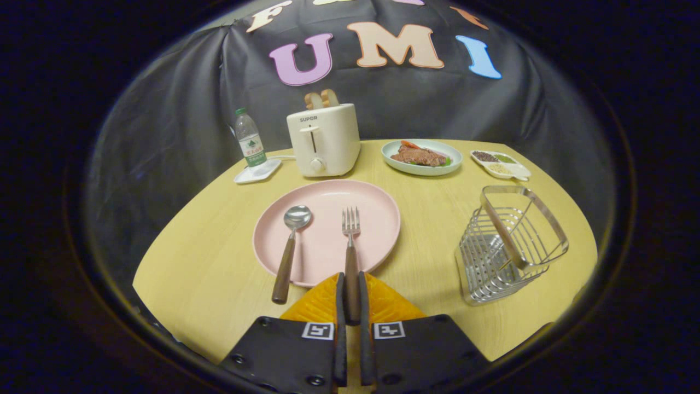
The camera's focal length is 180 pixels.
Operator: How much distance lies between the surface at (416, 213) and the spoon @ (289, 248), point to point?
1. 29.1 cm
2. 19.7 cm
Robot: 2
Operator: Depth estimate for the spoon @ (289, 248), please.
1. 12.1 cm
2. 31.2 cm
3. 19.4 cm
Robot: 3
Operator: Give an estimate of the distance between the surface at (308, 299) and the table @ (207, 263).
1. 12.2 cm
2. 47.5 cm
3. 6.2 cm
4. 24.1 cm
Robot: 4
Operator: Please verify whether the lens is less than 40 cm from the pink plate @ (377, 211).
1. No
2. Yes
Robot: 2
